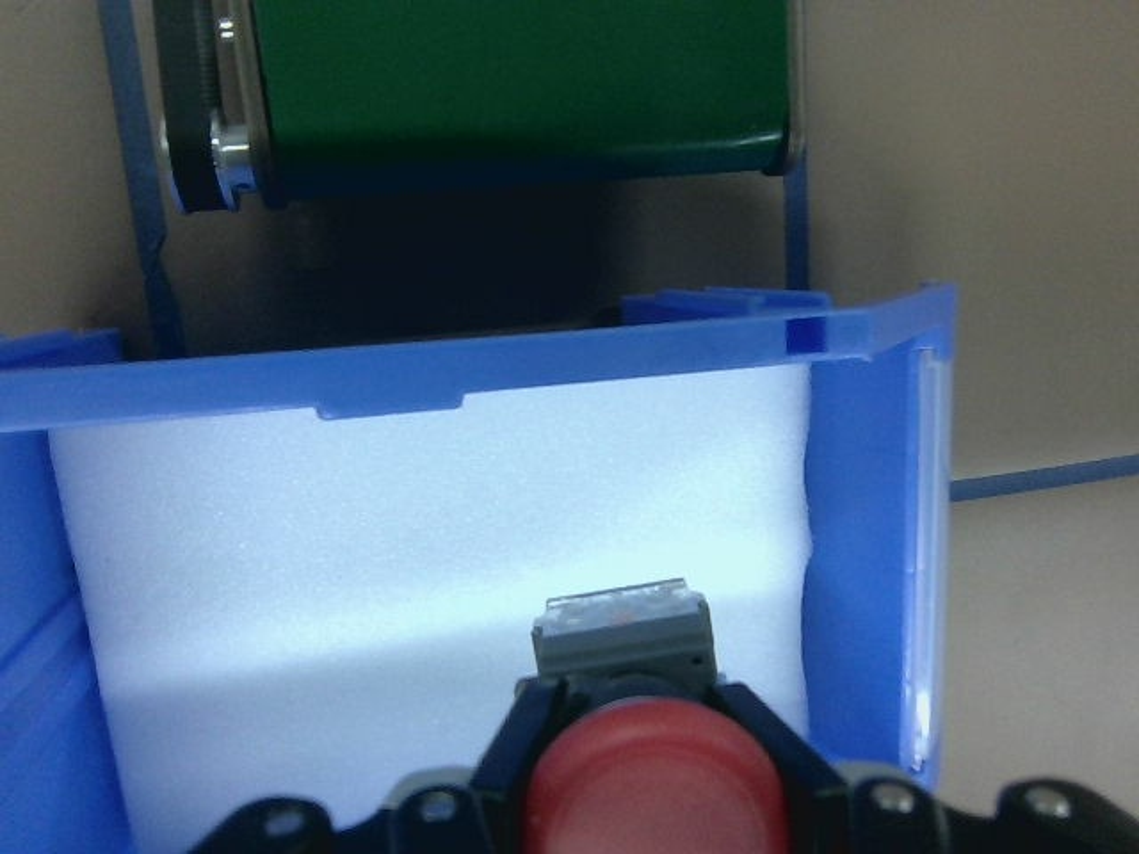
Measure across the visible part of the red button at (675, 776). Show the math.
True size ~ 3.7 cm
Edge pixels: (533, 776), (776, 776)
Apparent size = 776 - 533 = 243 px
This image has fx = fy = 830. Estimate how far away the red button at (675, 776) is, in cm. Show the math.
Distance = focal length * true size / apparent size = 830 * 3.7 / 243 = 12.6 cm
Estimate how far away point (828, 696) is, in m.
0.319
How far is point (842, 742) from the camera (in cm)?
31.5
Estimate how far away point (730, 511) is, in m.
0.312
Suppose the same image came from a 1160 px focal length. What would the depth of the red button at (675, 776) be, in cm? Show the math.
Distance = focal length * true size / apparent size = 1160 * 3.7 / 243 = 17.7 cm
